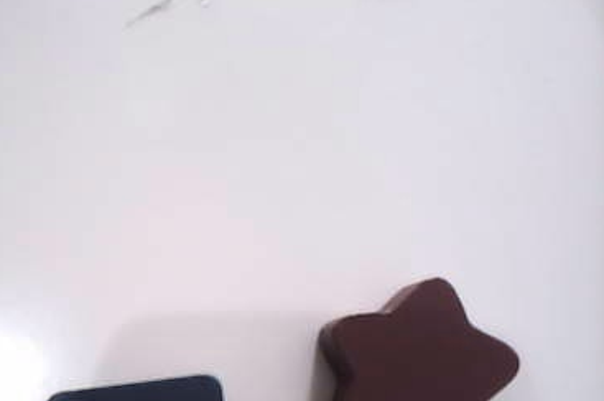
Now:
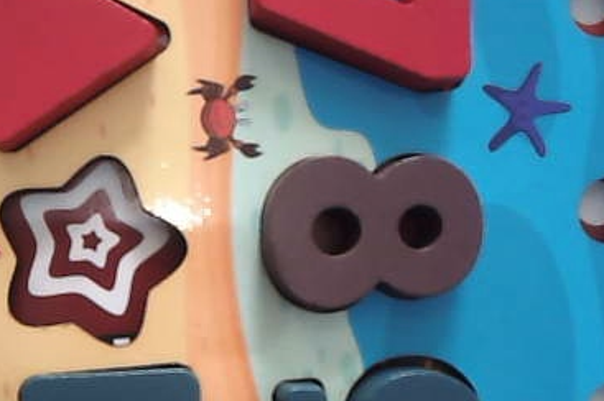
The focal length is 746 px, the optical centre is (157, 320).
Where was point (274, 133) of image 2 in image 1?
out of view
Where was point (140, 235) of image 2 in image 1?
out of view
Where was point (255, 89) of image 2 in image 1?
out of view
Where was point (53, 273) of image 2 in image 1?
out of view
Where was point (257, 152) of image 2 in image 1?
out of view
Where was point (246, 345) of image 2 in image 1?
out of view
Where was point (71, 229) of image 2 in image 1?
out of view
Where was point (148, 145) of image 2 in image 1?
out of view
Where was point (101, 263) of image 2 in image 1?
out of view
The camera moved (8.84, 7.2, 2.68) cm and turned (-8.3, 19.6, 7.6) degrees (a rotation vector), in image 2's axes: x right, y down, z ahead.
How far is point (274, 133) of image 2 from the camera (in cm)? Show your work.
Match in image 1: out of view, so can't triangulate
Depth by eye ≈ 13.5 cm
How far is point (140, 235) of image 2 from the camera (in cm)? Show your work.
Match in image 1: out of view, so can't triangulate
Depth by eye ≈ 13.9 cm
